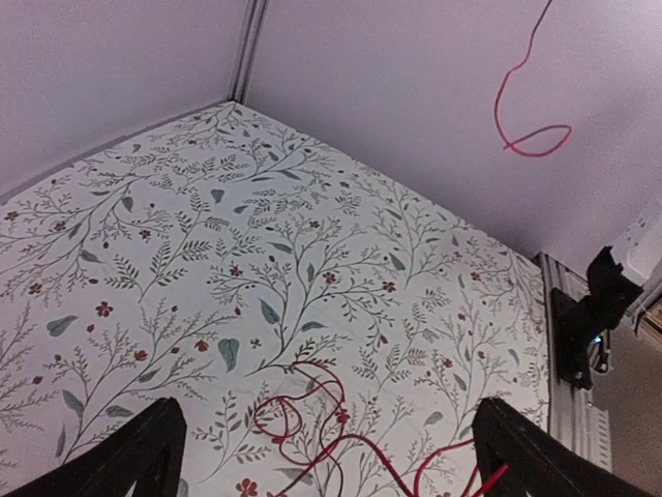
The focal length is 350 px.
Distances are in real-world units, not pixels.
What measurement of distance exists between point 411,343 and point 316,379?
12.0 centimetres

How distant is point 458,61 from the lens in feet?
1.72

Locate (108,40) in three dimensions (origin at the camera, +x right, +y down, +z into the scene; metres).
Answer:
(-0.307, -0.283, 0.371)

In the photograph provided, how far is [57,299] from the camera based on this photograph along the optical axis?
0.26 m

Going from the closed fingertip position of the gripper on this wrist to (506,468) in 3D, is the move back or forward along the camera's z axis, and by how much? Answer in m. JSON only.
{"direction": "back", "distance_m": 0.020}

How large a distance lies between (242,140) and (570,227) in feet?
2.09

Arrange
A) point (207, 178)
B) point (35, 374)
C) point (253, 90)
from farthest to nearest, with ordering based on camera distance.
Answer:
point (253, 90)
point (207, 178)
point (35, 374)

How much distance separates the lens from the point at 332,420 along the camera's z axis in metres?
0.28

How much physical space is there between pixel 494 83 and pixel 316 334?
50.5 centimetres

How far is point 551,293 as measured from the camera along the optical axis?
20.59 inches

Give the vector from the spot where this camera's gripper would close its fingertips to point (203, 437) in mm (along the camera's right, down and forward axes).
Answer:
(-96, 97, 138)

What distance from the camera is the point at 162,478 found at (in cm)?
7.7

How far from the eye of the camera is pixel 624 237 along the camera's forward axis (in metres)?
0.36

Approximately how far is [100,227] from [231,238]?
155 millimetres

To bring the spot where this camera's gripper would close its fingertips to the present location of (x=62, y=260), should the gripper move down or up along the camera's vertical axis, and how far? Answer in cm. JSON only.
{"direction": "up", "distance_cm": 3.5}

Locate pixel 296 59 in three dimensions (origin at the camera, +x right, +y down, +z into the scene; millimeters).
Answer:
(-63, -370, 642)

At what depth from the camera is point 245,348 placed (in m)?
0.30

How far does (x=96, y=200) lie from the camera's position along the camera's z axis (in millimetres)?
368

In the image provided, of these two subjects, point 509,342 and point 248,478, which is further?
point 509,342

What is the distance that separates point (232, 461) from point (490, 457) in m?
0.21

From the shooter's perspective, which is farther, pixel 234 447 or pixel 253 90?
pixel 253 90

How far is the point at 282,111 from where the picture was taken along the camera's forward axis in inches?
28.21

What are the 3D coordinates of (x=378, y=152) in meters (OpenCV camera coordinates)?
(0.100, -0.180, 0.680)

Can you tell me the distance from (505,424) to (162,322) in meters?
0.29

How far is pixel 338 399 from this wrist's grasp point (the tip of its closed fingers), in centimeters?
21.8

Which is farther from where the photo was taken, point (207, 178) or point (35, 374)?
point (207, 178)

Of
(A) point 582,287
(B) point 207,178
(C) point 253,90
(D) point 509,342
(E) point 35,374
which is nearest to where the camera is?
(E) point 35,374
